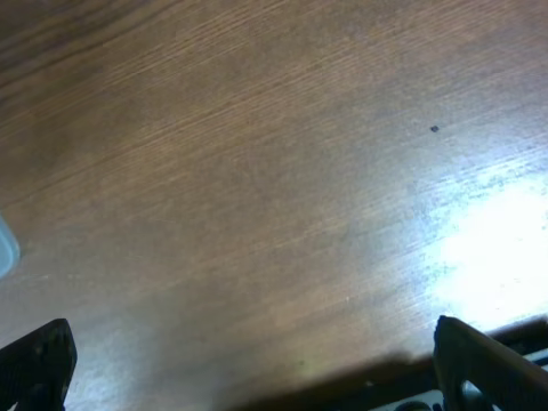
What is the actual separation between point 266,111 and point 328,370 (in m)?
0.212

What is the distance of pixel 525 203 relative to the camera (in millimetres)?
275

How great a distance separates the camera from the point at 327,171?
10.53 inches

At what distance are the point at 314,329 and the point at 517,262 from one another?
15.8cm

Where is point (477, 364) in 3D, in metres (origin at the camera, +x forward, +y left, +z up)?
(0.078, -0.041, -0.032)

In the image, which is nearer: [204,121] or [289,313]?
[204,121]

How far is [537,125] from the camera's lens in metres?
0.262

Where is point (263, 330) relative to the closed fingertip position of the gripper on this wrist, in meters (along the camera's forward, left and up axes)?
(0.202, 0.002, -0.065)

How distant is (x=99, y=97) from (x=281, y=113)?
12.9 centimetres

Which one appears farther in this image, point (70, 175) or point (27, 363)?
point (70, 175)

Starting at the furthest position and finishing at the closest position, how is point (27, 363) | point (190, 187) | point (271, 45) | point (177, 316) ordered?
point (177, 316) > point (190, 187) > point (271, 45) > point (27, 363)

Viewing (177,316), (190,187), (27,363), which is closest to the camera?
(27,363)

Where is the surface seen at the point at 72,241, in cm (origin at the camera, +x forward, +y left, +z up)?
(27.7, 15.8, -2.8)

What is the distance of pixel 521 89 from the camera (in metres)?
0.256

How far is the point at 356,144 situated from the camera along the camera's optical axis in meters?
0.263

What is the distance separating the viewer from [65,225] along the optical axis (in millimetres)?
274

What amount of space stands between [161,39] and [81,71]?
62 millimetres

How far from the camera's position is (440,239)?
28.0cm

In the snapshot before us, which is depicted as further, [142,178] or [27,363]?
[142,178]

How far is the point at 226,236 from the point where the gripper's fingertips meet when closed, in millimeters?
186

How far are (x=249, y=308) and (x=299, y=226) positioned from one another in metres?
0.078

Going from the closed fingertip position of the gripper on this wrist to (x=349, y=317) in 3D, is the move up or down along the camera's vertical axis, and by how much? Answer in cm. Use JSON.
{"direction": "down", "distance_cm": 5.3}

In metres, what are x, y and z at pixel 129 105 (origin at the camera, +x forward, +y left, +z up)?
(0.254, 0.103, 0.071)

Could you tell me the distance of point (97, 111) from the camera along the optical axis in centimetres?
25.5

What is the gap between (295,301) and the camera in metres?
0.291

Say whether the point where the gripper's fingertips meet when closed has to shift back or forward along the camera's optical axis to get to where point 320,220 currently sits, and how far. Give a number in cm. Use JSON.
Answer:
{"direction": "forward", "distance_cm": 18.1}

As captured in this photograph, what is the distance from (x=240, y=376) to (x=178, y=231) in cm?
13.4
